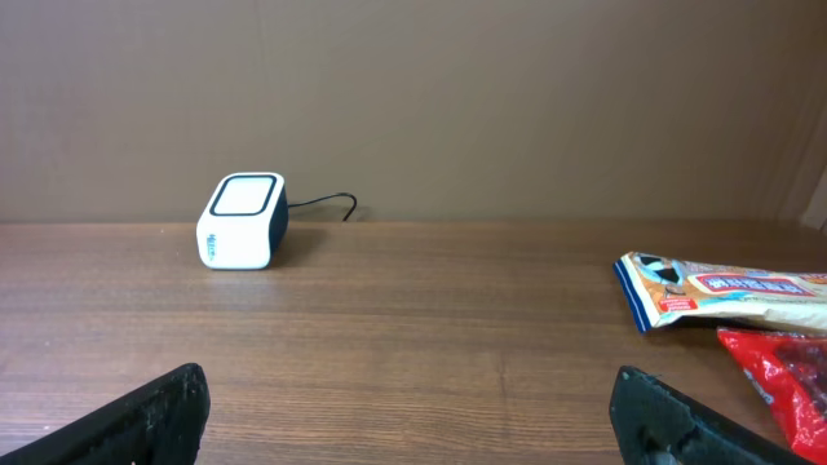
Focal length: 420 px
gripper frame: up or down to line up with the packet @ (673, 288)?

Down

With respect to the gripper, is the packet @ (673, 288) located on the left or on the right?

Right

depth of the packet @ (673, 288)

0.402m

